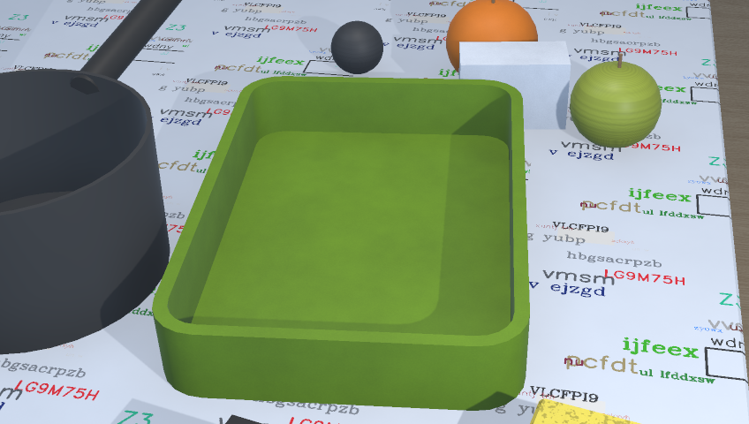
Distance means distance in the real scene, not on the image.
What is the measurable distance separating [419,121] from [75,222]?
11.53 inches

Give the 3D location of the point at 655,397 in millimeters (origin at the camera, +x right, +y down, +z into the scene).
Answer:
(148, 97, 563)

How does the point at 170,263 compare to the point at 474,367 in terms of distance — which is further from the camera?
the point at 170,263

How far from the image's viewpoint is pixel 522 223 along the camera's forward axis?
2.030ft

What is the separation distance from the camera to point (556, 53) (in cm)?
77.9

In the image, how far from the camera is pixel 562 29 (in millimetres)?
935

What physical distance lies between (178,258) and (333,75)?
31.7 cm

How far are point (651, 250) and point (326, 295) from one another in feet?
0.674

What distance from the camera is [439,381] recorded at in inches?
21.62

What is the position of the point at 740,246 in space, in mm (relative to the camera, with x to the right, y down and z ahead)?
(678, 65, 1983)

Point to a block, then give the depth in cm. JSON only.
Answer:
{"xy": [525, 74], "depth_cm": 77.0}

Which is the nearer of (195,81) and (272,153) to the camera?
(272,153)

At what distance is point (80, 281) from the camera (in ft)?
1.956

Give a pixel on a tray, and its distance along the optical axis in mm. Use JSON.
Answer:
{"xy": [356, 248], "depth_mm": 674}

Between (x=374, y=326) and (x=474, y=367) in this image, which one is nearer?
(x=474, y=367)

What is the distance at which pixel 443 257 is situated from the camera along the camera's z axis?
0.664 metres

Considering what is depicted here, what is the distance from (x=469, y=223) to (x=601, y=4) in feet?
1.227

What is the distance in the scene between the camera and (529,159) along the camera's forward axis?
76.1 cm

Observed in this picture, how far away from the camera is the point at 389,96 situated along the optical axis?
77.4 cm
